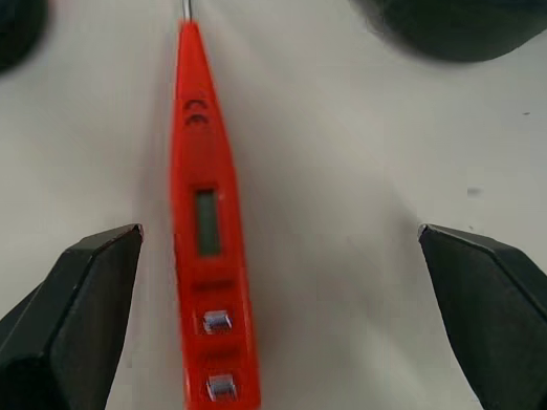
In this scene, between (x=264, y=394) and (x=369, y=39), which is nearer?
(x=264, y=394)

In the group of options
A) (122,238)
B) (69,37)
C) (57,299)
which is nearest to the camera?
(57,299)

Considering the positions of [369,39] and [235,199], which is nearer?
[235,199]

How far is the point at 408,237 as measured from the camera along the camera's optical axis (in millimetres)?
112

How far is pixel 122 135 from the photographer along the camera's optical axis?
4.32 inches

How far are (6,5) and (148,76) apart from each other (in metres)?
0.040

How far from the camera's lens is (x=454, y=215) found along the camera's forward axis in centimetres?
11.4

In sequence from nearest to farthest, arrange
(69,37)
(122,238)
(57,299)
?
(57,299), (122,238), (69,37)

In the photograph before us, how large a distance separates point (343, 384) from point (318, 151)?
0.060 meters

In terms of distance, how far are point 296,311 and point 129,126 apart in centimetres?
6.6

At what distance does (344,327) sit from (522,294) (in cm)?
4.6

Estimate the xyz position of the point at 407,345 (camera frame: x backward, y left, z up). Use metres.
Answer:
(-0.105, -0.034, -0.036)

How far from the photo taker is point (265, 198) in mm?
109

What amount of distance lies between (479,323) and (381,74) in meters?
0.072

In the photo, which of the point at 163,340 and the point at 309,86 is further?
the point at 309,86

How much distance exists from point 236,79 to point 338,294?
64 millimetres

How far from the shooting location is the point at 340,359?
4.04 inches

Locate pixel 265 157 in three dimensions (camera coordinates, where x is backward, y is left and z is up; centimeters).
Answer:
(-11.2, 0.2, 1.3)

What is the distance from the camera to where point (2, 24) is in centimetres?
10.6

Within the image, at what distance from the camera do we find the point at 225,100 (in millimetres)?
114

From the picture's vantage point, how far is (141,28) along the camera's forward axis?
11.7cm

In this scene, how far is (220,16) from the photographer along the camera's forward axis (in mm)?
119

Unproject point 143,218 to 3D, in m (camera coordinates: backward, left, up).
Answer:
(-0.105, 0.033, -0.004)
